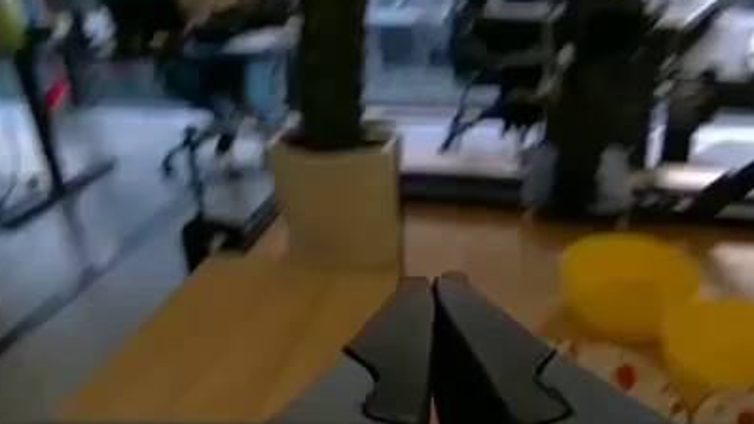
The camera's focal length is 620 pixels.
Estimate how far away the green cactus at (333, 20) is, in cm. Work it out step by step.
Actual span: about 5.3 cm
Opposite edges: (303, 19), (362, 21)
Span in the image = sqrt((362 - 303)^2 + (21 - 19)^2) = 59 px
Distance = focal length * actual span / span in the image = 620 * 5.3 / 59 = 55.7 cm
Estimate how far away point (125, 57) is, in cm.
213.0
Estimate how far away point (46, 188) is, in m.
2.770
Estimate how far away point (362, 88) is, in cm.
59.9
